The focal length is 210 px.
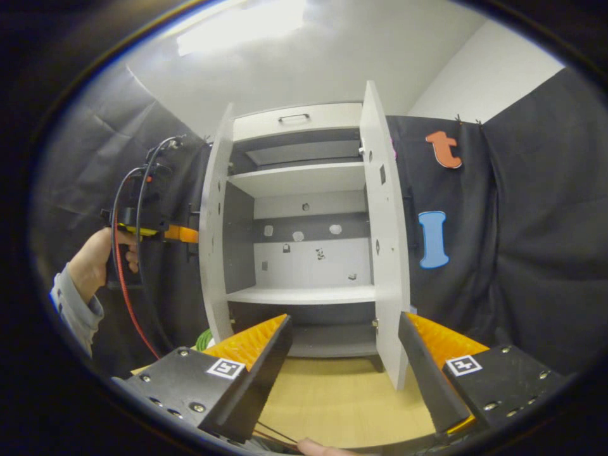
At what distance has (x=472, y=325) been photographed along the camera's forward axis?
71.2 cm

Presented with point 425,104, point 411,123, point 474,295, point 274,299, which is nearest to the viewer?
point 274,299

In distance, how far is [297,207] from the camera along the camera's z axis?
2.931 feet

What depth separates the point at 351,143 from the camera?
712mm

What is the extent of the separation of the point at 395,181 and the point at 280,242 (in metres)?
0.651

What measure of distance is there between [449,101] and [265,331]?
2174 millimetres

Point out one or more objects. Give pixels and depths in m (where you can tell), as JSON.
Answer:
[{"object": "shoe cabinet", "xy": [302, 253], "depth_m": 0.863}, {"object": "worktop", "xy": [330, 399]}]

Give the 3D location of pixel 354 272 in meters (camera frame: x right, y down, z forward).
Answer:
(0.211, 0.212, 0.817)

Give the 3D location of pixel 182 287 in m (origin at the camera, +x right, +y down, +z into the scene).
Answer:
(-0.612, 0.316, 0.832)

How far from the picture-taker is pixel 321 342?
2.020 feet

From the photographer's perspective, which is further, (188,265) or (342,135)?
(188,265)

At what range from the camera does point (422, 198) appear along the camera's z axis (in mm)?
860

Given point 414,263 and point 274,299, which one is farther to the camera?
point 414,263

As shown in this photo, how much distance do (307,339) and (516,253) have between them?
42.39 inches

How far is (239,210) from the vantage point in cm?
76.3

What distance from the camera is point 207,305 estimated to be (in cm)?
38.0

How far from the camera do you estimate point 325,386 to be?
1.468 feet

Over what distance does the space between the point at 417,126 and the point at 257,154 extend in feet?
2.990
